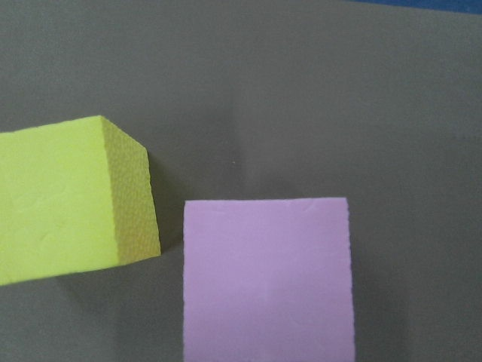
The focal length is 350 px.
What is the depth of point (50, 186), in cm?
13.8
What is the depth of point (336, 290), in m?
0.130
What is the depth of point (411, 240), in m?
0.190
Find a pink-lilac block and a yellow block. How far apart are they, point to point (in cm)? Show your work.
Pink-lilac block: pixel (267, 278), depth ≈ 13.1 cm
Yellow block: pixel (60, 200), depth ≈ 13.7 cm
Offset across the image ≈ 8.6 cm
Depth offset = 13.7 − 13.1 = 0.6 cm
Straight-line distance = √(offset across the image² + depth offset²) = √(8.6² + 0.6²) = 8.6 cm
